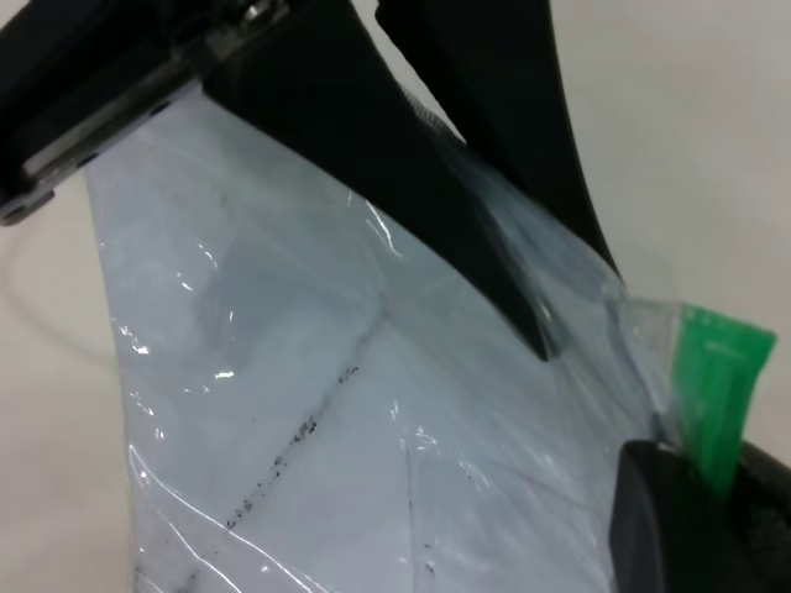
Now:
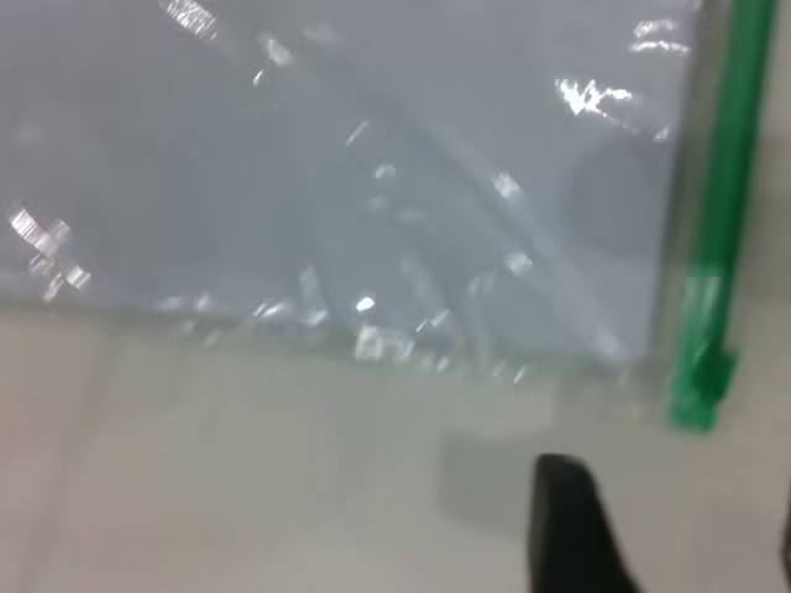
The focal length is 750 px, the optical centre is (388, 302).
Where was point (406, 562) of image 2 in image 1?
out of view
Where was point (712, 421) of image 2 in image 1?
out of view
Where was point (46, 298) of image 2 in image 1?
out of view
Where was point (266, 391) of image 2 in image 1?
out of view
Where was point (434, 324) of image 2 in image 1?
out of view
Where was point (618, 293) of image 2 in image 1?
out of view
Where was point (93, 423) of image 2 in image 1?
out of view
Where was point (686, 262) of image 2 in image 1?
out of view
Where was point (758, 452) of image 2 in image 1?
out of view
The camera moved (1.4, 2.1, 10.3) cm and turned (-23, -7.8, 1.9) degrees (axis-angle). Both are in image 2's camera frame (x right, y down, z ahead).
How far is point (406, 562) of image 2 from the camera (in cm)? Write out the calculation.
In image 1: out of view, so can't triangulate
Estimated depth ≈ 20.5 cm
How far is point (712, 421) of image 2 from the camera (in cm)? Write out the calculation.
In image 1: out of view, so can't triangulate
Estimated depth ≈ 18.5 cm
